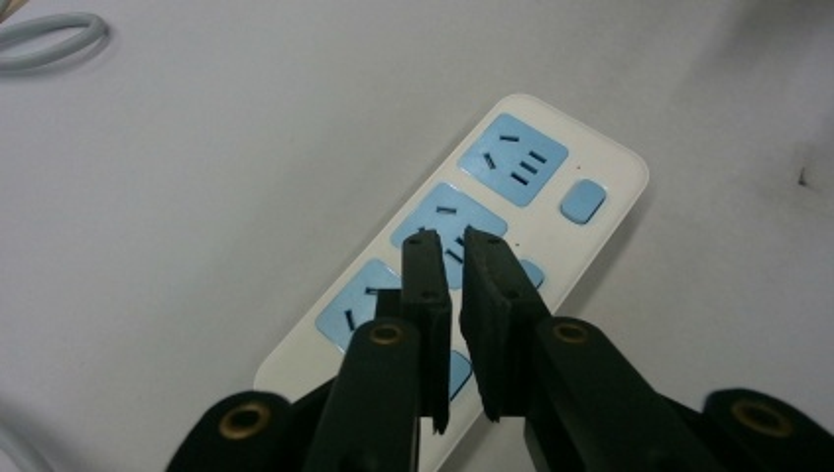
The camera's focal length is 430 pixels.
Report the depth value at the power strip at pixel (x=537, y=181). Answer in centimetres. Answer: 17.1 cm
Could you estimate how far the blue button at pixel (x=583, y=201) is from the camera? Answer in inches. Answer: 6.4 in
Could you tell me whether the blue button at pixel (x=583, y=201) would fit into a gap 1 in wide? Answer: Yes
